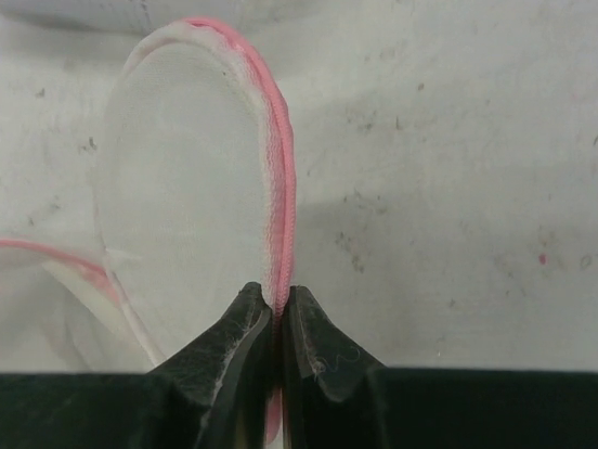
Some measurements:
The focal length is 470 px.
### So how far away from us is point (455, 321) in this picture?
About 260 mm.

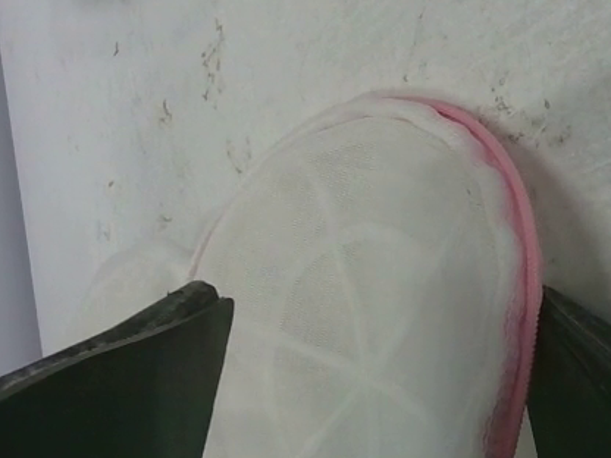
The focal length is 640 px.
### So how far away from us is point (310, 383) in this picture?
About 208 mm.

